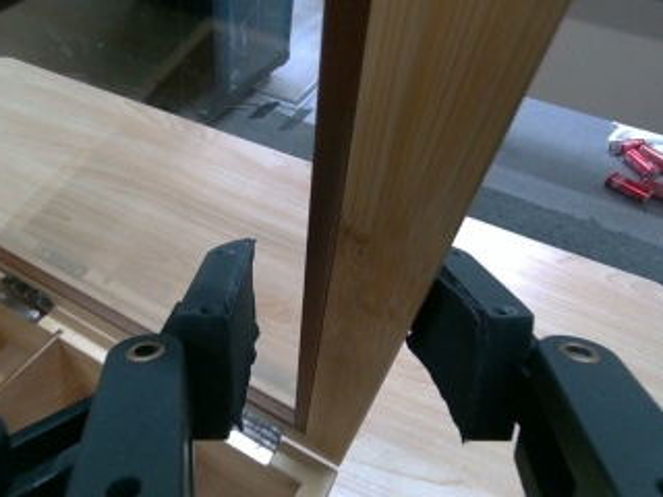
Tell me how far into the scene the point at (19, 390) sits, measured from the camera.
20.1 centimetres

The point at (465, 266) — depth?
9.0 centimetres

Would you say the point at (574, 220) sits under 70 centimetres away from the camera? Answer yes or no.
no

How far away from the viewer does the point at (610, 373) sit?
6.6 centimetres

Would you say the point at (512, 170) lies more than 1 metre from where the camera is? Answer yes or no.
yes

